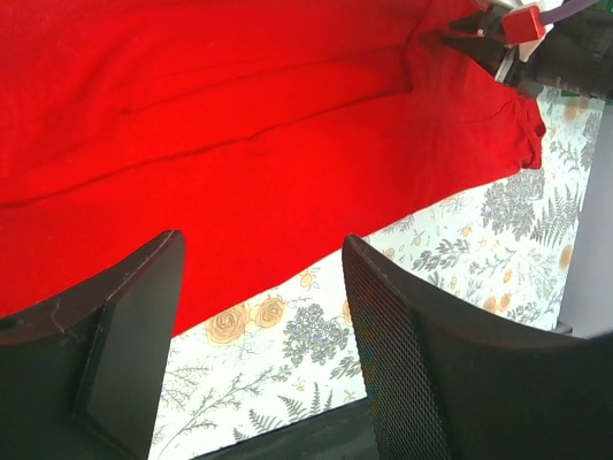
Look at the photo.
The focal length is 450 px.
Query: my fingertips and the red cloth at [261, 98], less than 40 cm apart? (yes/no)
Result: Yes.
